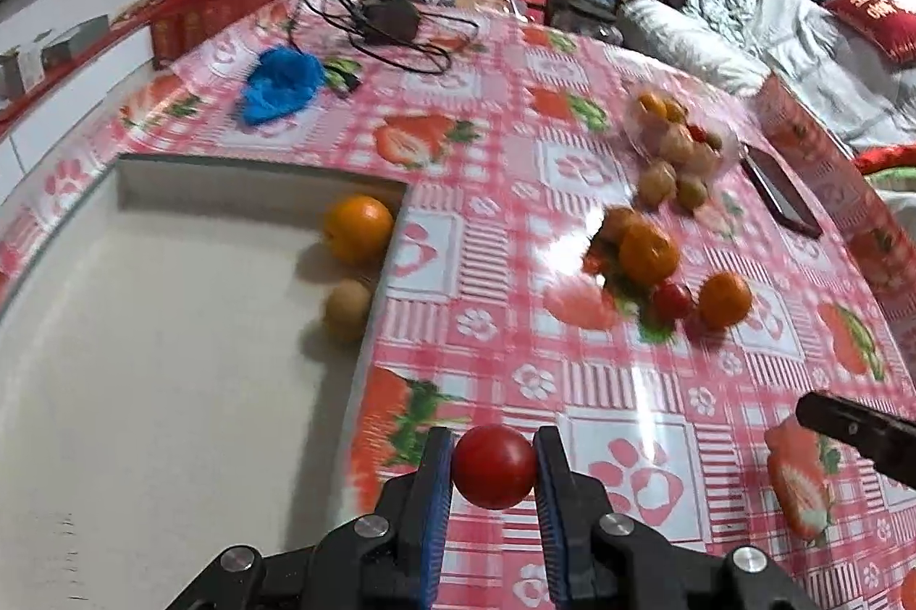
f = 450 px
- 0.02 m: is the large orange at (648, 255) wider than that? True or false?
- true
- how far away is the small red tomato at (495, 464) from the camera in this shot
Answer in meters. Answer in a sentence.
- I'd estimate 0.102 m.
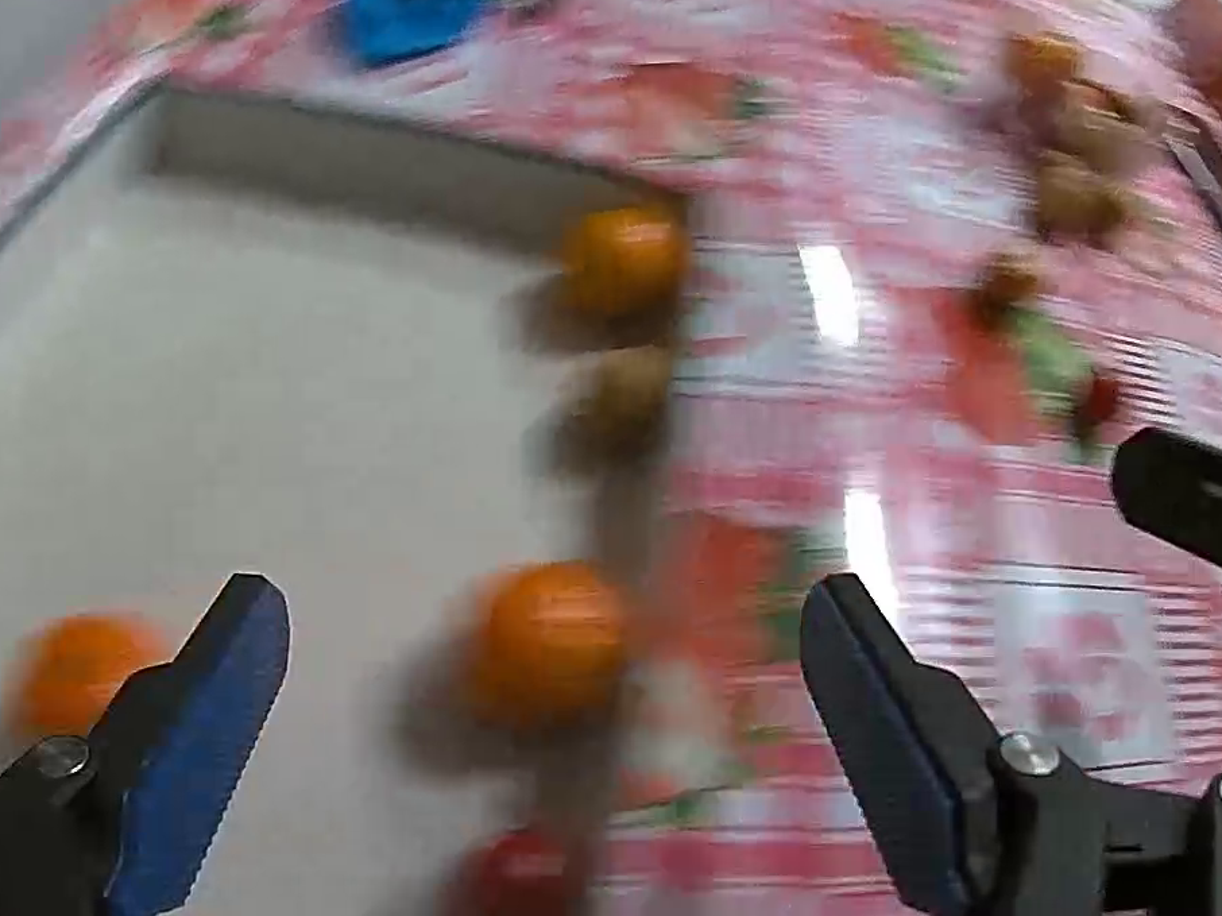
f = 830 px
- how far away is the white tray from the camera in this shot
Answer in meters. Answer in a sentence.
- I'd estimate 0.237 m.
